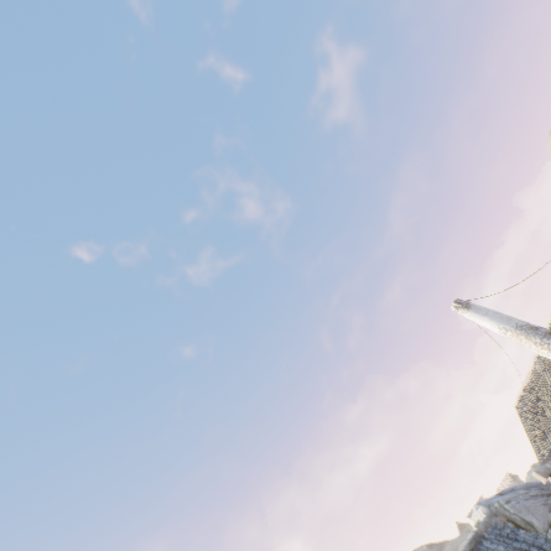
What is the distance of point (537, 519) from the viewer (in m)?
15.9

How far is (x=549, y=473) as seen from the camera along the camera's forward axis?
1118 cm

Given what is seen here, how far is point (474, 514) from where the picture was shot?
18.7m

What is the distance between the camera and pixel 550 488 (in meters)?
18.1

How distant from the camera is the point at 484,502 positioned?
18766 millimetres

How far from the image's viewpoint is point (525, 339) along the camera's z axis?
16.6m

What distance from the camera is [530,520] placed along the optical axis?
52.6 ft
